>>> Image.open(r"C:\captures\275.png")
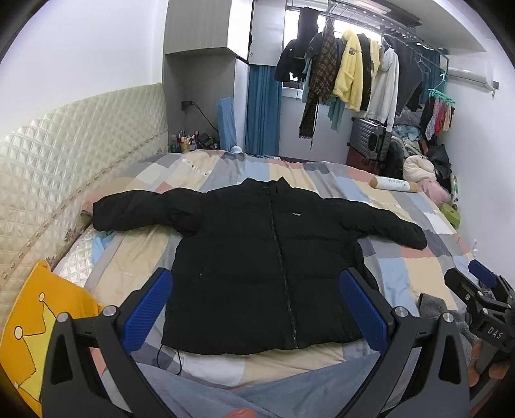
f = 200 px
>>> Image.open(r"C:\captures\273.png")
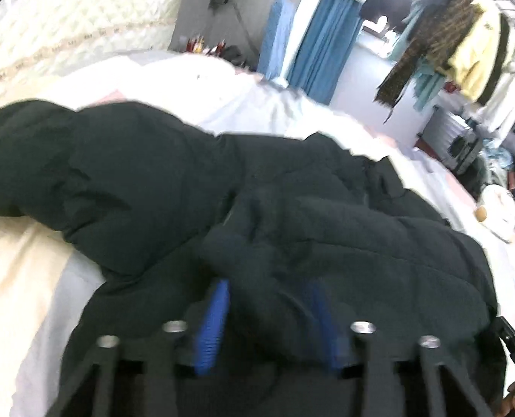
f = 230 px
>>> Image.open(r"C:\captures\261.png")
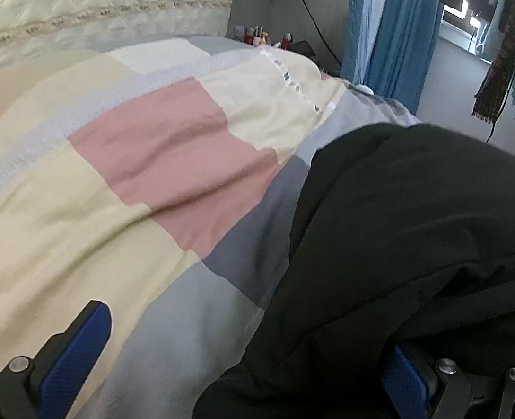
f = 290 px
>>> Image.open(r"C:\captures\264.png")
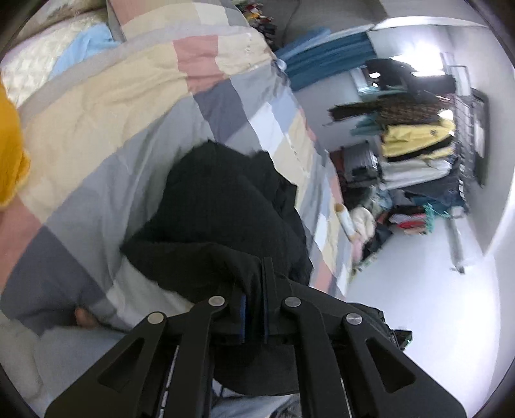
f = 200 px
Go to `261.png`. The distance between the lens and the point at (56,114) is twenty-two centimetres.
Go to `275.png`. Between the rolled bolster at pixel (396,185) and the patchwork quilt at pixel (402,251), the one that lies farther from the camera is the rolled bolster.
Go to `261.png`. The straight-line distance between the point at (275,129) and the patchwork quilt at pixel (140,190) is twenty-one centimetres.
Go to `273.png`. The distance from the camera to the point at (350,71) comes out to one hundred sixty-one centimetres.
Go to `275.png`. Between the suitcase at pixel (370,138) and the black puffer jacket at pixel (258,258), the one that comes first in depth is the black puffer jacket.
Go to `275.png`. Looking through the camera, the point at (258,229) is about sixty-one centimetres away.
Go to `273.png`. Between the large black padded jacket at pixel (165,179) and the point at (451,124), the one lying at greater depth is the point at (451,124).
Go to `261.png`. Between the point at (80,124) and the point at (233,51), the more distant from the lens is the point at (233,51).
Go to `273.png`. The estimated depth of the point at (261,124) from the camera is forty-four centimetres.
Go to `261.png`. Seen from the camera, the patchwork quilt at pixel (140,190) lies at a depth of twenty-two centimetres.
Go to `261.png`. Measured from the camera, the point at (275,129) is thirty-eight centimetres away.
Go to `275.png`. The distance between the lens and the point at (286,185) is eighty-two centimetres.
